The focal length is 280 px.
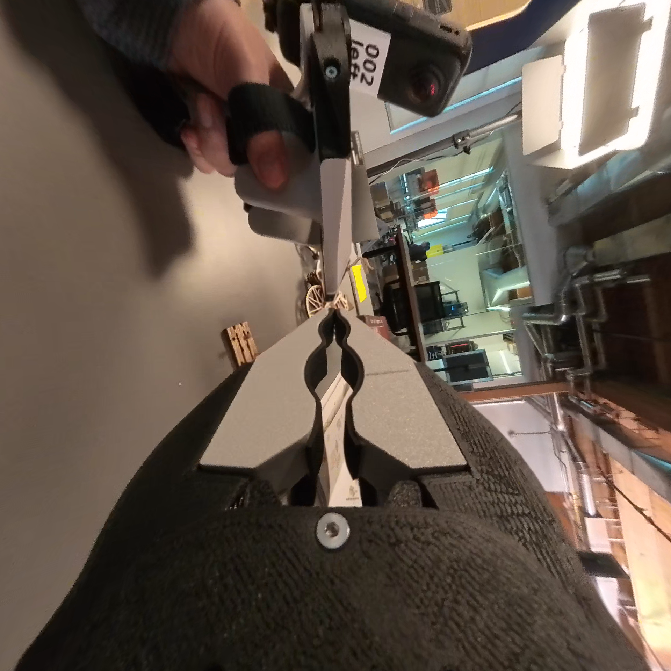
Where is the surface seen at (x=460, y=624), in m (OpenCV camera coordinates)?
(0.018, 0.041, 0.040)

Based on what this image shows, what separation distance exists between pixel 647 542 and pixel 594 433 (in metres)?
2.111

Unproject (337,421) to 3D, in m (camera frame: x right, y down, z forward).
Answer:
(0.002, 0.087, 0.287)

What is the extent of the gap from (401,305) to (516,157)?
346.5cm

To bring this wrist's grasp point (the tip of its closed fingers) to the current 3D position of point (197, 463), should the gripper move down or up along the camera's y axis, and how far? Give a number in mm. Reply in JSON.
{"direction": "down", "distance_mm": 43}

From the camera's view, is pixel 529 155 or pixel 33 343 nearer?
pixel 33 343

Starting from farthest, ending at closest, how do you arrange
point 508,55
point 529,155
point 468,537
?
point 508,55 > point 529,155 > point 468,537

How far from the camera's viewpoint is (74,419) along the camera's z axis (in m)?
0.108

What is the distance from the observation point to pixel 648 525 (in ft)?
13.290

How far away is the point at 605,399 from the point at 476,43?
4495 millimetres

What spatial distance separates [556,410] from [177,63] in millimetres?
6061

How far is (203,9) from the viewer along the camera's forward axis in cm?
13.1

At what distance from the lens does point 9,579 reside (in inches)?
3.36

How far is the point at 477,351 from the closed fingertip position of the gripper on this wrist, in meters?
2.225

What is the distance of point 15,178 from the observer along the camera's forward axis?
0.341 feet

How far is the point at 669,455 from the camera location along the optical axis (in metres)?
2.826

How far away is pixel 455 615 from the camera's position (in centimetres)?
4.1

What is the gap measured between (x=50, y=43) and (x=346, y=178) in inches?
5.55

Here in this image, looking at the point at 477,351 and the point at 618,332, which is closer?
the point at 477,351

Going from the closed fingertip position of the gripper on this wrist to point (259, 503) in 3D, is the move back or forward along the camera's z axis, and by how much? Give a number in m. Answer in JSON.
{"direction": "back", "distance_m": 0.096}

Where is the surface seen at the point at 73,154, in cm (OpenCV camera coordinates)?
(-11.6, -8.0, 12.4)

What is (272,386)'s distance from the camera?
8.7 centimetres

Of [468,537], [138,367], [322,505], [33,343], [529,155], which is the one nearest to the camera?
[468,537]

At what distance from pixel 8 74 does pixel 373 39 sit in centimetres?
17.7

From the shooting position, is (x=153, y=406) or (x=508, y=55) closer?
(x=153, y=406)

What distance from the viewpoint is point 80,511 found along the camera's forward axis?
104mm

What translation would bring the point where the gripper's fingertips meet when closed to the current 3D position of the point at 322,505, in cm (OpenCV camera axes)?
(-1.3, 18.1, 12.4)
